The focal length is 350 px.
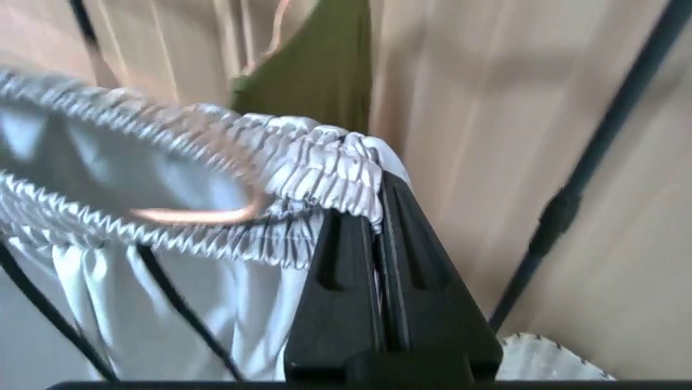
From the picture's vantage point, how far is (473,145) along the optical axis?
67.3 cm

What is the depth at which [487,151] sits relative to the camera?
2.214 feet

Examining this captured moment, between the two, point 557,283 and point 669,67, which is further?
point 557,283

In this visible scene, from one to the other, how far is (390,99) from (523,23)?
237mm

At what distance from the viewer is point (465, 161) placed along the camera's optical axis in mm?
703

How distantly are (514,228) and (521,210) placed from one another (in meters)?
0.05

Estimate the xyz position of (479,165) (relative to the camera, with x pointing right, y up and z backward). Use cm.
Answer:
(27.2, 5.8, -70.1)

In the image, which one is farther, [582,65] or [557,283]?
[557,283]

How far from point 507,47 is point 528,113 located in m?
0.13

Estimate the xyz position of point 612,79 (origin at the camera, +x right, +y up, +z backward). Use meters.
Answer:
(0.416, 0.176, -0.538)

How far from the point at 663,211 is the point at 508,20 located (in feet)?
1.62

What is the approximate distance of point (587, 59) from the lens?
1.724 feet

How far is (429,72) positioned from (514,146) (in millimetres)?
216

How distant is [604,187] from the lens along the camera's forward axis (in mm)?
664

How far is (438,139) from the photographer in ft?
2.24

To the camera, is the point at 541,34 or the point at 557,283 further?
the point at 557,283

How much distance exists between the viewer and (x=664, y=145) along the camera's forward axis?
0.58 m

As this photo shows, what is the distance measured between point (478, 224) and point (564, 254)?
20.6 centimetres

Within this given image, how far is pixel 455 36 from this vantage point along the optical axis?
547 mm

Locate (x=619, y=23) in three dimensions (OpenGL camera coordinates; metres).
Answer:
(0.385, 0.237, -0.486)

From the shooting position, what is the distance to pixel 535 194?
0.71 m
